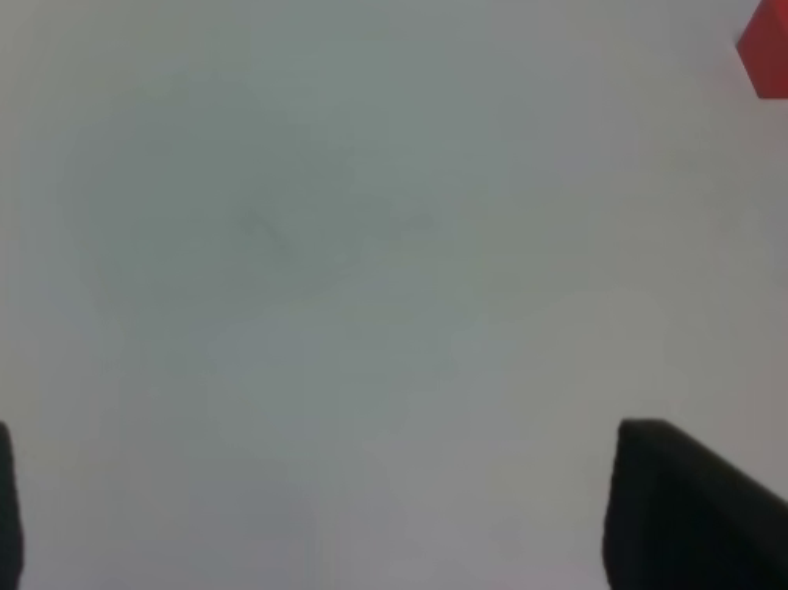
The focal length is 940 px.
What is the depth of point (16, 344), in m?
0.378
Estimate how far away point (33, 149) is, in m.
0.441
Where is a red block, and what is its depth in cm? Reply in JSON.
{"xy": [762, 47], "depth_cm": 47.5}
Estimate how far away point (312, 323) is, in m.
0.388
